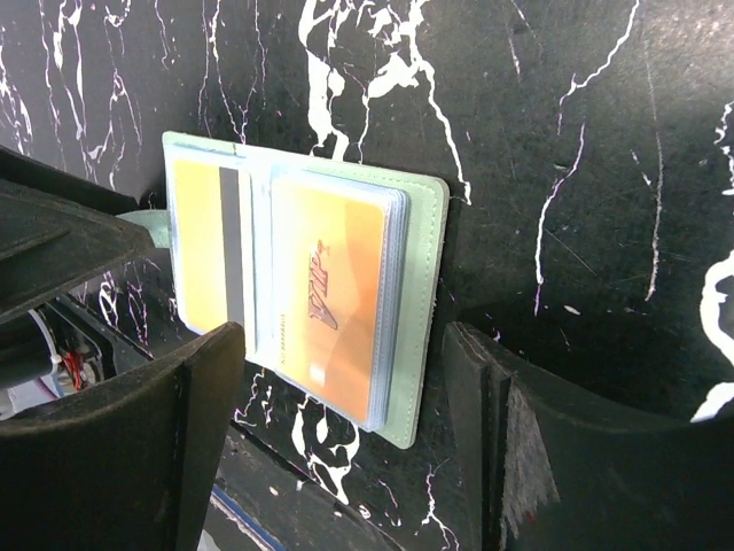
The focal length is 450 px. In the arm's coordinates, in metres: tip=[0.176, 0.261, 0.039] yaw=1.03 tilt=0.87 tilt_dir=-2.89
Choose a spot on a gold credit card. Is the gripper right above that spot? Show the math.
Gold credit card: at (327, 234)
Going straight down, the gripper lands at: (366, 319)
Offset right in the image ≈ -0.016 m
Offset up in the image ≈ 0.027 m
Image right, in the arm's axes = (cos(yaw), sin(yaw)) = (cos(1.03), sin(1.03)) = (0.515, 0.857)
Image up, in the arm's axes = (-sin(yaw), cos(yaw)) = (-0.857, 0.515)
Move = offset right × image right + offset up × image up = -0.016 × (0.515, 0.857) + 0.027 × (-0.857, 0.515) = (-0.031, 0.000) m
Goal = tip + move = (0.176, 0.261) + (-0.031, 0.000) = (0.145, 0.261) m
Distance to move = √((-0.031)² + 0.000²) = 0.031 m
Lined up (within 0.02 m)? 0.031 ≥ 0.02, so no
